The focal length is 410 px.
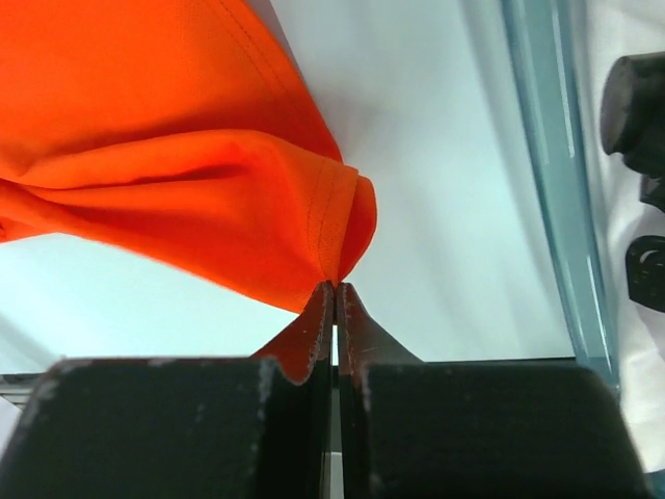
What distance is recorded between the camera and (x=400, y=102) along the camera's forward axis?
0.624 ft

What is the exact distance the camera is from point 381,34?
0.570 feet

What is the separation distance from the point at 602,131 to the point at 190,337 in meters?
0.365

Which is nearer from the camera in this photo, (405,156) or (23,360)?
(405,156)

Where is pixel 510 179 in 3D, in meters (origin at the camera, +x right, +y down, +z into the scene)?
(0.086, -0.036, 0.200)

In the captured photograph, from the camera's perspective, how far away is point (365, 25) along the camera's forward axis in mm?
173

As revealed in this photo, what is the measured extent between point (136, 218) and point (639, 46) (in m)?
0.252

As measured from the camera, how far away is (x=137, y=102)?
210mm

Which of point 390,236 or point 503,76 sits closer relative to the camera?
point 503,76

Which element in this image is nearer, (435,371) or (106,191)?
(435,371)

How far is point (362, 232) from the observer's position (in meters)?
0.160

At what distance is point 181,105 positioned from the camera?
0.667 feet

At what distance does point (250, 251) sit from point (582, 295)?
18.6cm

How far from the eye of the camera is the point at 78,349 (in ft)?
1.604

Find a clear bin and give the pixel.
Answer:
(550, 177)

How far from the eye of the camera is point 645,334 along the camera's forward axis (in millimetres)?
152

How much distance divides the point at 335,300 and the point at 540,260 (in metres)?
0.147

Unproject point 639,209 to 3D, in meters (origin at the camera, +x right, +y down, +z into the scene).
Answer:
(0.106, -0.015, 0.141)
